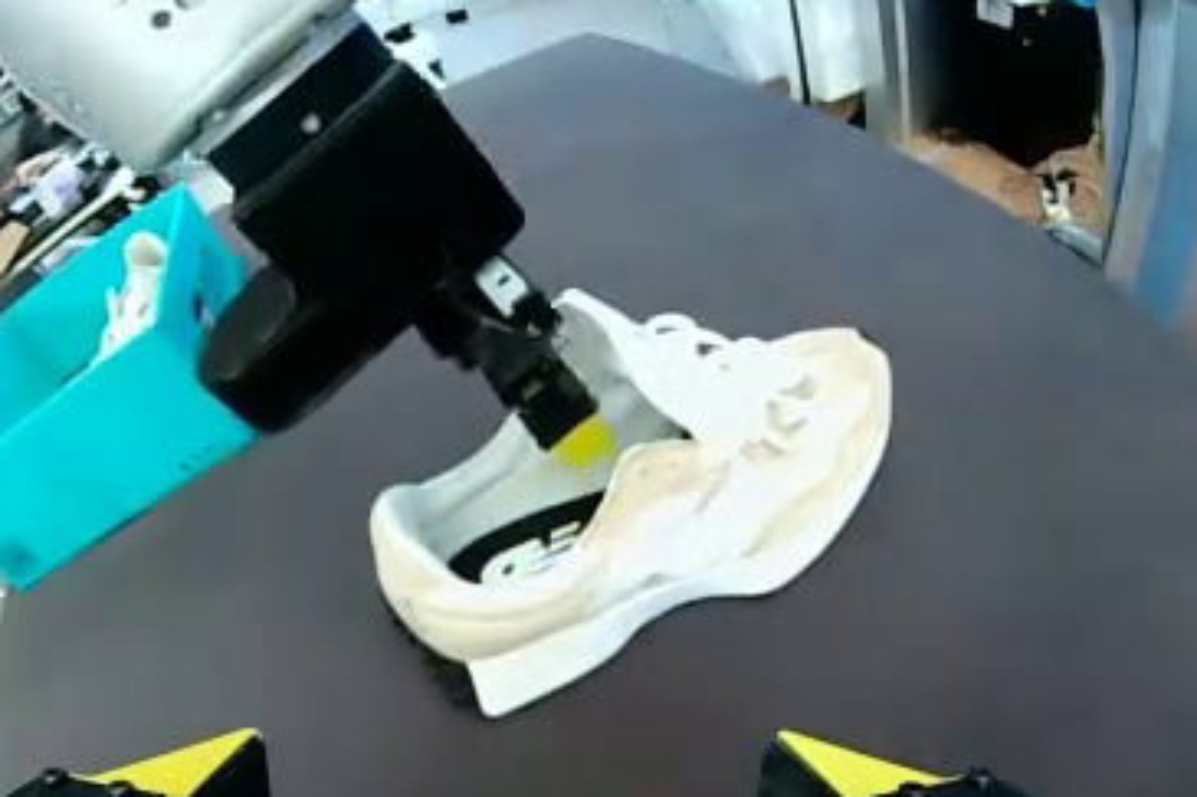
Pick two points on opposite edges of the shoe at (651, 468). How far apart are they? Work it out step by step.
Physical size ≈ 21.1 cm
Opposite edges: (467, 673), (766, 342)
Size in pixels = √((766 - 467)² + (673 - 342)²) = 446 px
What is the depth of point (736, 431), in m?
0.285
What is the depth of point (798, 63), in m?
1.733
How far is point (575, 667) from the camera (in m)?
0.328
